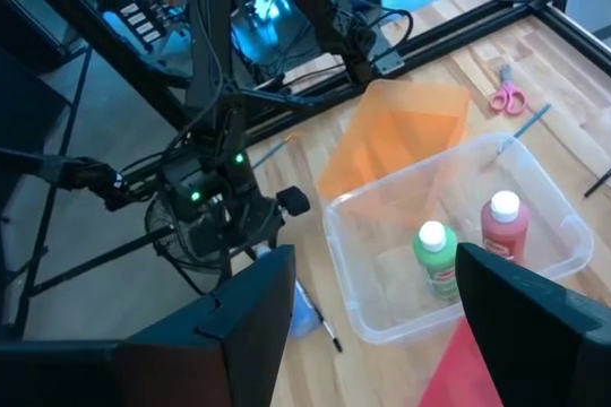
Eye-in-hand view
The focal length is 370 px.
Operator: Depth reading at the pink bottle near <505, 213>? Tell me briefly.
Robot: The camera is 37.8 centimeters from the pink bottle near <505, 213>.
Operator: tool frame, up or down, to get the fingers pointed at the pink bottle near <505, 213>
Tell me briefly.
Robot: Move down.
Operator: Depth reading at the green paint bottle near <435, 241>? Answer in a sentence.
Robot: The camera is 38.6 centimeters from the green paint bottle near <435, 241>.
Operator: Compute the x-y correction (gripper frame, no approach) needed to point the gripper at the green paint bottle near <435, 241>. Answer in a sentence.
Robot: It's 7.9 centimeters to the right and 12.0 centimeters down in the gripper's frame.
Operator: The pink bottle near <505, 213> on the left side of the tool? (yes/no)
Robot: No.
